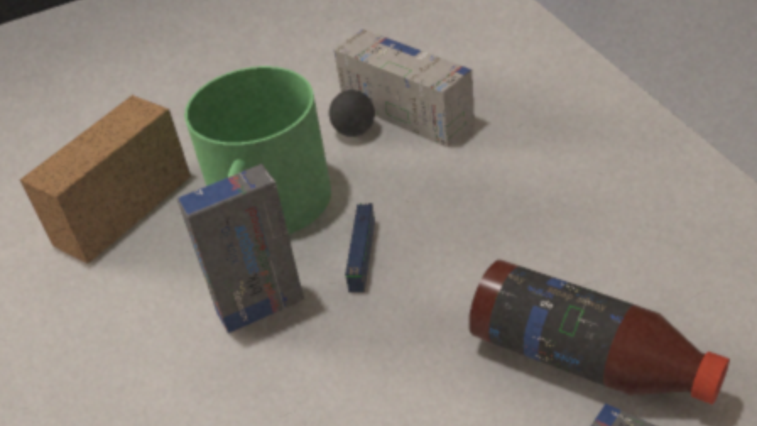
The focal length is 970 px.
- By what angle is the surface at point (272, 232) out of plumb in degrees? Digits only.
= 0
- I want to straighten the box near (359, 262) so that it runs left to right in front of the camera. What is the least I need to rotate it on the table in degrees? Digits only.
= 84
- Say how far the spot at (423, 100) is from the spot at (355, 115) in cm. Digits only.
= 5.9
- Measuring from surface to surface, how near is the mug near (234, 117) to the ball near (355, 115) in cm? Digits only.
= 3.4
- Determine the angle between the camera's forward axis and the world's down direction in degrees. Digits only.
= 49
